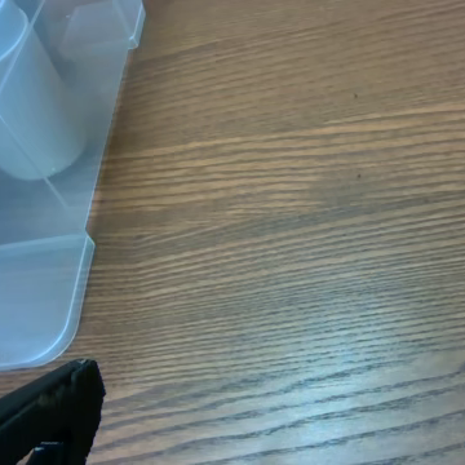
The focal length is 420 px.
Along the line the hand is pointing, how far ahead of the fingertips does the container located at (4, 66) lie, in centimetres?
13.9
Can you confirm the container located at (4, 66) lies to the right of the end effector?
Nope.
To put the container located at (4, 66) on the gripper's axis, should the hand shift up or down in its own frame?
up
